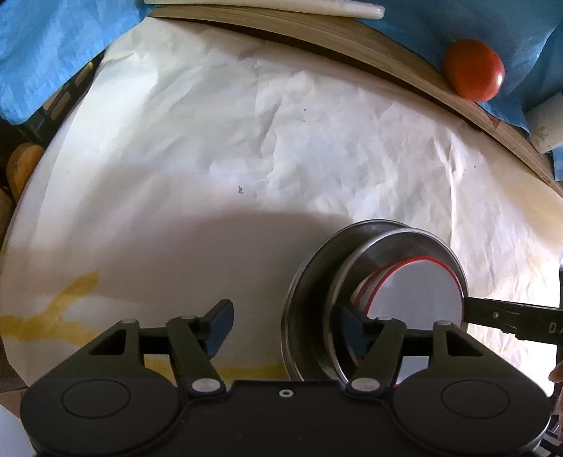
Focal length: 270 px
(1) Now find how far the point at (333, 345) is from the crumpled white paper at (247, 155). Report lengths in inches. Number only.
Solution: 6.4
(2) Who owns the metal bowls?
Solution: I can't tell from the photo.
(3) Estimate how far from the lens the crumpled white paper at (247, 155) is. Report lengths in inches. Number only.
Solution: 8.9
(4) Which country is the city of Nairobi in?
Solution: Kenya.
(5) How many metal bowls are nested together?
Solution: Two.
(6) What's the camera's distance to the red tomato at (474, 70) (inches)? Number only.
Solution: 7.1
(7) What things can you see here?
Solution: Metal bowls, a red-rimmed whitish object, a round red object, wrinkled paper, blue sheeting, a wooden strip and a black gripper.
